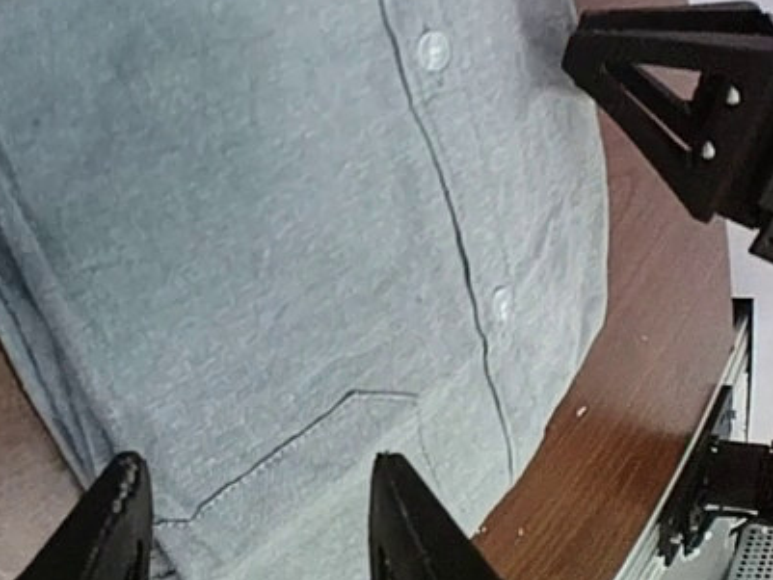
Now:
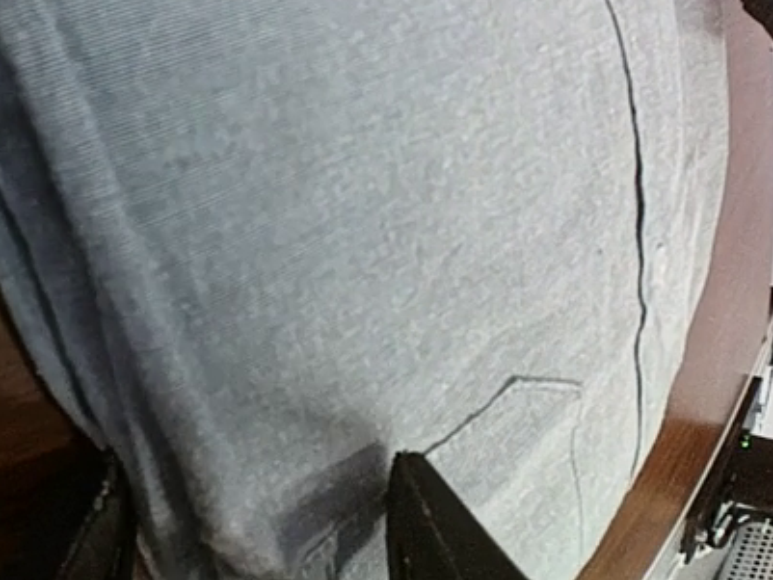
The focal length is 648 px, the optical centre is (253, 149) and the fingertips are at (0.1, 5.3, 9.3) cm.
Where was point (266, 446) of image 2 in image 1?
[164, 431]
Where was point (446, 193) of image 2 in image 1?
[269, 272]
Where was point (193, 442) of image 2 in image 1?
[111, 421]
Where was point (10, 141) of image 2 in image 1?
[2, 261]
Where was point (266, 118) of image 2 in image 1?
[139, 239]
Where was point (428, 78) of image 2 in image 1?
[246, 202]
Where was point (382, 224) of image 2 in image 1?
[224, 294]
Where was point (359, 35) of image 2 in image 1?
[194, 184]
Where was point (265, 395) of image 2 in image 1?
[157, 398]
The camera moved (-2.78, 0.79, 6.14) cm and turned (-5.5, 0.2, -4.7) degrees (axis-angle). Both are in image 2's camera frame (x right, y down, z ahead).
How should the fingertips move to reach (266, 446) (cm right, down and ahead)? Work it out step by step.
Match in image 1: (164, 431)
Lens distortion: too large to triangulate
Estimated depth ~ 8.2 cm
Right of the camera ~ 0.2 cm
Down from the camera ~ 4.1 cm
Offset = (right, down, depth) - fingertips = (0.2, 4.1, 8.2) - (0.1, 5.3, 9.3) = (0.1, -1.2, -1.1) cm
If I closed now, would that point be between the fingertips? maybe
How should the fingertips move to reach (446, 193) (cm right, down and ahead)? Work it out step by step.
Match in image 1: (269, 272)
Lens distortion: small
Without the rotation = (269, 272) rotated by (5.5, -0.2, 4.7) degrees = (259, 209)
Parallax in x = 259 - 446 = -187 px
Pixels from centre = 259 - 253 = 6 px
Depth = (focal length * move right - pixels from centre * move ahead) / parallax = (648 * (-2.78) - 6 * 6.14) / (-187) = (-1801.44 - 36.84) / (-187) = -1838.28 / (-187) = 9.8 cm
Right of the camera = (x - centre x) * depth / focal length = (446 - 253) * 9.8 / 648 = 2.9 cm
Down from the camera = (y - centre y) * depth / focal length = (193 - 149) * 9.8 / 648 = 0.7 cm
Offset = (right, down, depth) - fingertips = (2.9, 0.7, 9.8) - (0.1, 5.3, 9.3) = (2.8, -4.6, 0.5) cm
If I closed now, would that point be between the fingertips? no
